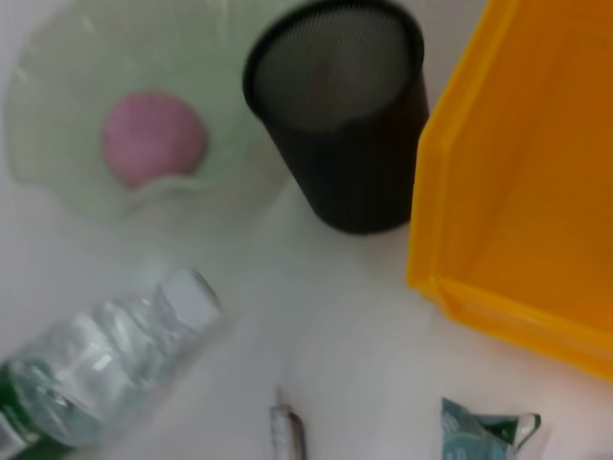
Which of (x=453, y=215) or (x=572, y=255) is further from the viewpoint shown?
(x=572, y=255)

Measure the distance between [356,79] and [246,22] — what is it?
0.522 ft

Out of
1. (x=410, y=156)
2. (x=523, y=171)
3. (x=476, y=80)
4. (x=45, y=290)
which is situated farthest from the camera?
(x=45, y=290)

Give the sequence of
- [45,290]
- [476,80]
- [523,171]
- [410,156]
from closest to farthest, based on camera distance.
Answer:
[476,80]
[410,156]
[523,171]
[45,290]

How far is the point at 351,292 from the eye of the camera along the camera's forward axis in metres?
0.316

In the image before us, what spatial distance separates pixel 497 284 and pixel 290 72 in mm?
149

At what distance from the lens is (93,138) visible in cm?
40.7

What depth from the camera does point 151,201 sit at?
1.273 ft

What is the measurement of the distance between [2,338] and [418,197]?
0.288 metres

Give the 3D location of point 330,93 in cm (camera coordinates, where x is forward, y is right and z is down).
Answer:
(31.5, 1.0, -7.5)

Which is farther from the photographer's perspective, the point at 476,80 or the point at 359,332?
the point at 359,332

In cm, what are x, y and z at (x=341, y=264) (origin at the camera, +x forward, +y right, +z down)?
(32.6, 1.6, 1.9)

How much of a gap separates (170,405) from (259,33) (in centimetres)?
26.5

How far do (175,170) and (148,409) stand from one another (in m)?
0.143

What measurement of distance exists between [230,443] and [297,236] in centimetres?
11.9

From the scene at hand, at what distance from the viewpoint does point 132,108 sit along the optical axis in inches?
14.22

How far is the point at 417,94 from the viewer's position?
25.1 cm

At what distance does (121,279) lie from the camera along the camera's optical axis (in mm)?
363

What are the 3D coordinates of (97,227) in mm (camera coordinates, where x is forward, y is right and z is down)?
(391, -144, -3)

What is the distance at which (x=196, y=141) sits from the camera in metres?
0.374

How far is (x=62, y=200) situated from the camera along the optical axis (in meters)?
0.413

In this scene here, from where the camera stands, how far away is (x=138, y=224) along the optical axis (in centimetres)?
38.2

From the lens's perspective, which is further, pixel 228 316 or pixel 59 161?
pixel 59 161
